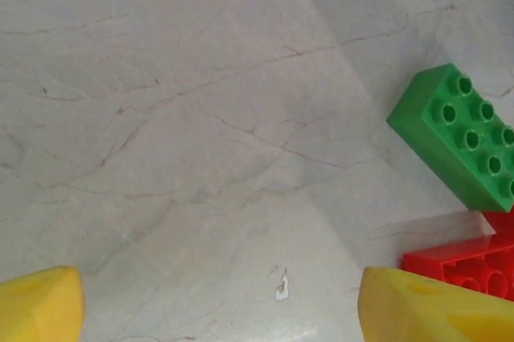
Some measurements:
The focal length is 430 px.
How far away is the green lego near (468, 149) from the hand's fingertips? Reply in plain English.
Straight-line range from the fingertips to the green lego near (468, 149): 0.131 m.
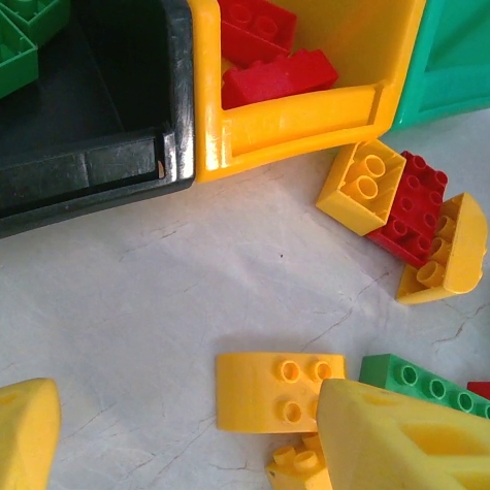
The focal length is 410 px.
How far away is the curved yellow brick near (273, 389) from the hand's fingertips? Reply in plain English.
Straight-line range from the fingertips to the curved yellow brick near (273, 389): 0.084 m.
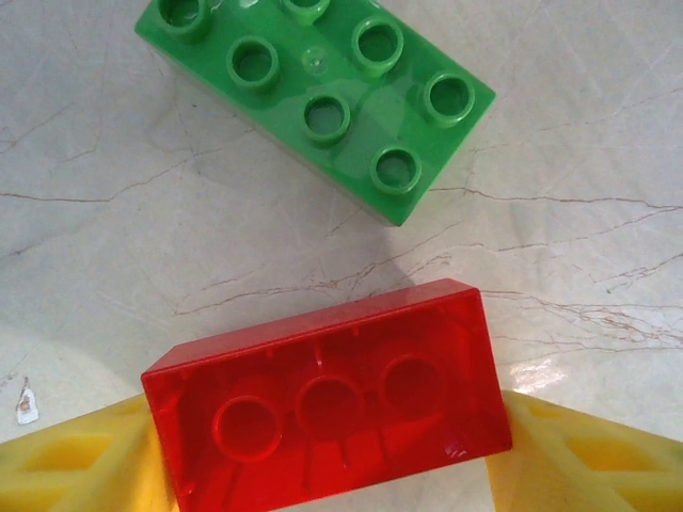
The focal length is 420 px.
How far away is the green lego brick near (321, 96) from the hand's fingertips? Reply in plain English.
Straight-line range from the fingertips to the green lego brick near (321, 96): 0.067 m.
